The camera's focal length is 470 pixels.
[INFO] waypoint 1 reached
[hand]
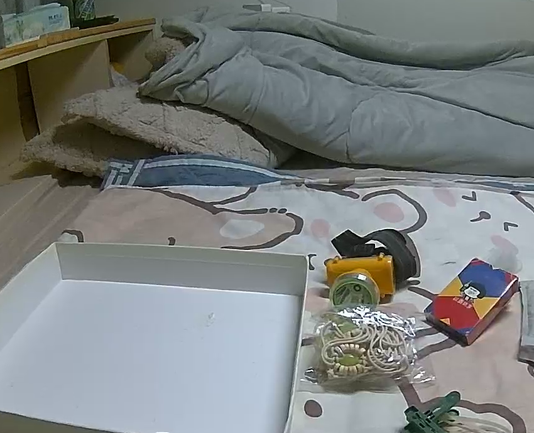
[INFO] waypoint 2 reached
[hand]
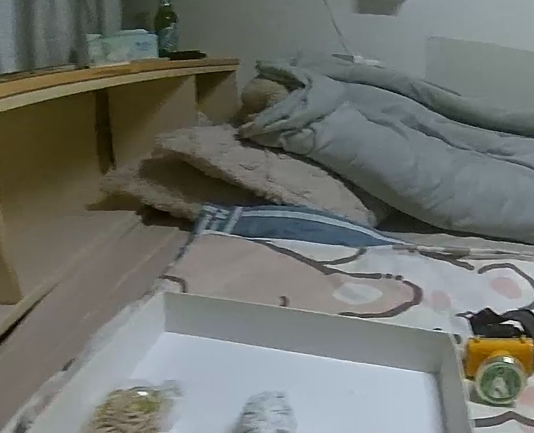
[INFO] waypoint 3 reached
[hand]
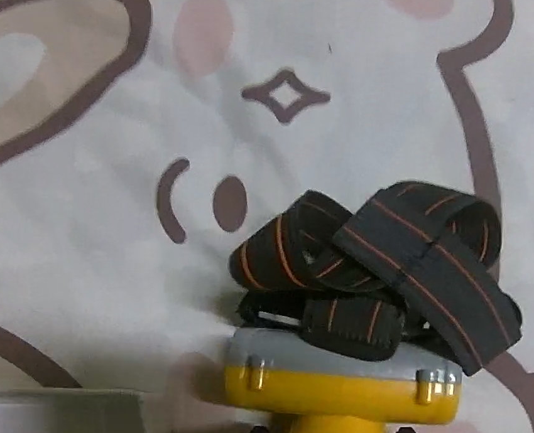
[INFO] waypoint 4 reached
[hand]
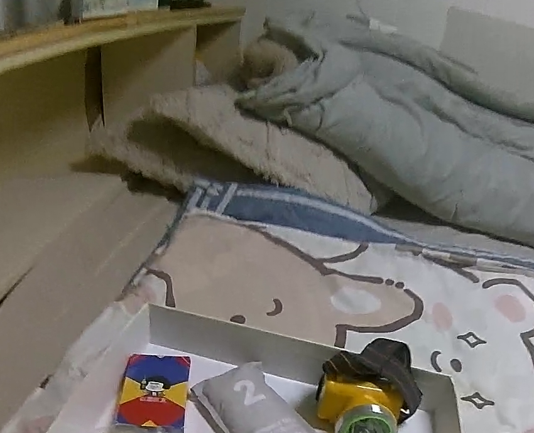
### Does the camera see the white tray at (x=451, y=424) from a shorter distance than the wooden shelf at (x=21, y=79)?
yes

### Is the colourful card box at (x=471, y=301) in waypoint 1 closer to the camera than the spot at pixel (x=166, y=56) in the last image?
yes

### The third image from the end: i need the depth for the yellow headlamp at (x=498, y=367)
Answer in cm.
approx. 40.1 centimeters

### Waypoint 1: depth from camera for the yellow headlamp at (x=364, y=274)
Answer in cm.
approx. 45.8 centimeters

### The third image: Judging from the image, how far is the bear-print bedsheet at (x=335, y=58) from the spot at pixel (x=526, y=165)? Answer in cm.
approx. 10.7 centimeters

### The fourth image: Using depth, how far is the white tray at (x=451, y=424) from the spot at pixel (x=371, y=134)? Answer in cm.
approx. 52.3 centimeters

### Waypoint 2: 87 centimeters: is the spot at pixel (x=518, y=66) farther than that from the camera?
yes

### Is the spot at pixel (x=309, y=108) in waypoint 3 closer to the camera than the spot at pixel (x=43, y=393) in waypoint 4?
yes

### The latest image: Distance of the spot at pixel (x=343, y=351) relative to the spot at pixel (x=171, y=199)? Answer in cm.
approx. 46.7 centimeters

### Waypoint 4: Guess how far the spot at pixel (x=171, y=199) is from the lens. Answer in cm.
approx. 78.3 centimeters

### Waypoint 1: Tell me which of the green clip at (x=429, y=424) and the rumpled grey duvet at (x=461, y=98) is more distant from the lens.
the rumpled grey duvet

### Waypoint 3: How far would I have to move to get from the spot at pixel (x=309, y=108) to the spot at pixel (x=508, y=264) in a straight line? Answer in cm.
approx. 11.7 centimeters

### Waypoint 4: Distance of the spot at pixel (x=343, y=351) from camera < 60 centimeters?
yes

